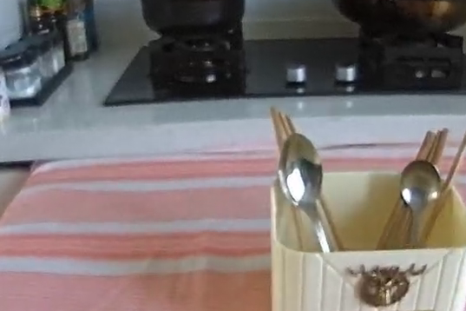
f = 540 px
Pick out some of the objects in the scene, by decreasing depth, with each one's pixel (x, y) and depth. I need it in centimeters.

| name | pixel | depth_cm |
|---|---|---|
| spice jar | [49, 45] | 98.9 |
| spice jar | [21, 62] | 87.4 |
| metal spoon | [300, 172] | 44.5 |
| metal spoon | [420, 181] | 44.2 |

